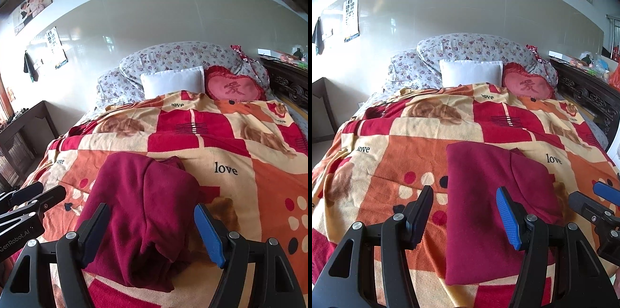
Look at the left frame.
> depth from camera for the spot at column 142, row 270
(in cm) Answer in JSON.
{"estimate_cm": 14.5}
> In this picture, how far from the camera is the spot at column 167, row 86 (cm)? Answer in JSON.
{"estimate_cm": 79.9}
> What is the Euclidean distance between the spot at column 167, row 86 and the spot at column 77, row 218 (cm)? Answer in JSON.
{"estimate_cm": 79.8}
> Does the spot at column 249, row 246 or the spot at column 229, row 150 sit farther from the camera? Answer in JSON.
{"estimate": "spot at column 229, row 150"}
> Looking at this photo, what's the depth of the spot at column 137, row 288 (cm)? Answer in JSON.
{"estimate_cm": 15.2}
